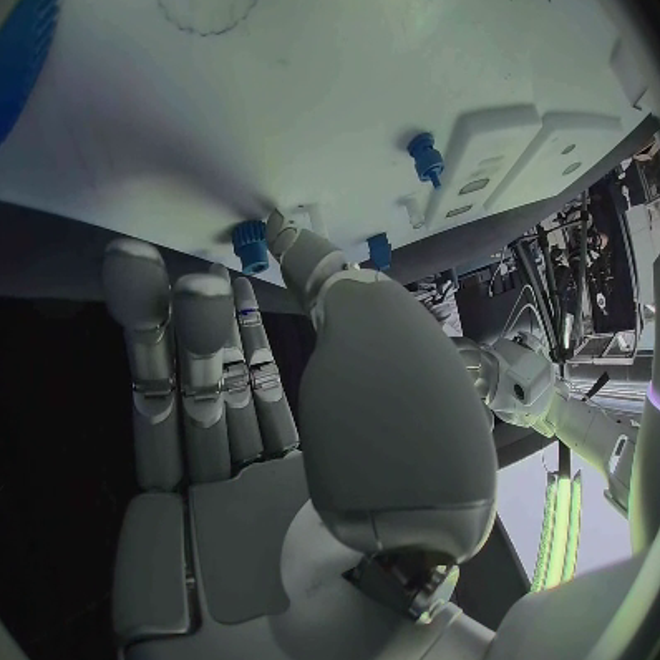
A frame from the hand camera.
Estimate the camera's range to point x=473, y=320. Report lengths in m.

Around 1.311 m

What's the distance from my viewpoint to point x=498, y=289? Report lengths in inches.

Around 48.4 in

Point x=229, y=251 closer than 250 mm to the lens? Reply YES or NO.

YES

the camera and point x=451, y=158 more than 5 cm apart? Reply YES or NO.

YES

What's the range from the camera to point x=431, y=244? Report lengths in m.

Around 0.281 m

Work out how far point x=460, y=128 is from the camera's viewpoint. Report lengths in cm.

Around 8.2 cm

